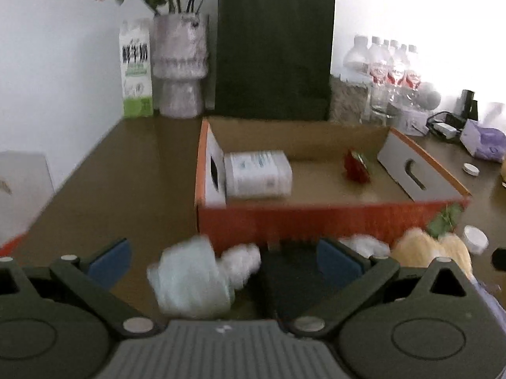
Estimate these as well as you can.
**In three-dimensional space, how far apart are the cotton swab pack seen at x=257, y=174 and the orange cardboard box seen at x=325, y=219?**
12.3cm

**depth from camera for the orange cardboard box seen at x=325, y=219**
25.8cm

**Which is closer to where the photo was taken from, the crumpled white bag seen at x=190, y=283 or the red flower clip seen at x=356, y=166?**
the crumpled white bag

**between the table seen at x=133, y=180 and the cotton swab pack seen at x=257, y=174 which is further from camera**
the table

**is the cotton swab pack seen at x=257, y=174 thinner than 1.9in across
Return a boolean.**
false

